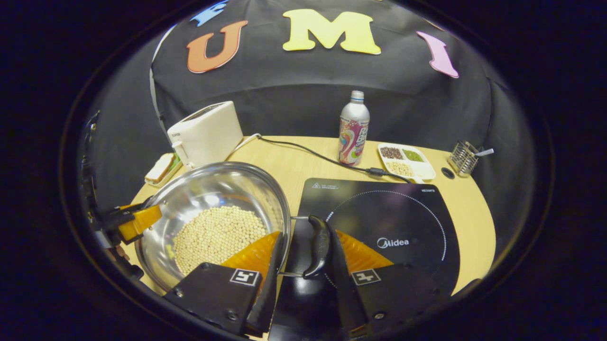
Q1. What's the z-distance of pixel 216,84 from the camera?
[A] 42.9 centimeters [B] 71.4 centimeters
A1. A

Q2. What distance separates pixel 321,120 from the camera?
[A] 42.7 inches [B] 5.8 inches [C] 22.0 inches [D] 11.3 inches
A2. C

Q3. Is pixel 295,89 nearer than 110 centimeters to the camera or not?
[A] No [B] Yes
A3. B

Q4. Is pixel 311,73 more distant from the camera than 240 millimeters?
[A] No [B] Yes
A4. B

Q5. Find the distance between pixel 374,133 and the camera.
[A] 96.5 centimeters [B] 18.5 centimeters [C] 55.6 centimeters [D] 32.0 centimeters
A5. C

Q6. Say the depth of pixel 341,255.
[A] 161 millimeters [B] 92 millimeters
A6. B

